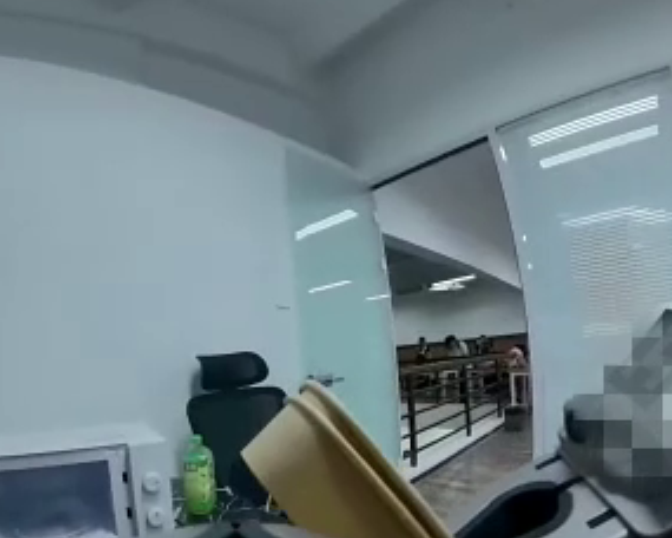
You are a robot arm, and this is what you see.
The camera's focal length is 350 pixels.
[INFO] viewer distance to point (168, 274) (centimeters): 144.5
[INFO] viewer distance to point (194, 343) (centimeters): 144.6
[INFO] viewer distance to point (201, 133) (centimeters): 180.7
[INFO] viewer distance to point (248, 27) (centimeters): 257.1
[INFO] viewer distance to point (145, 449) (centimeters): 56.0
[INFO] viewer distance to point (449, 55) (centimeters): 248.4
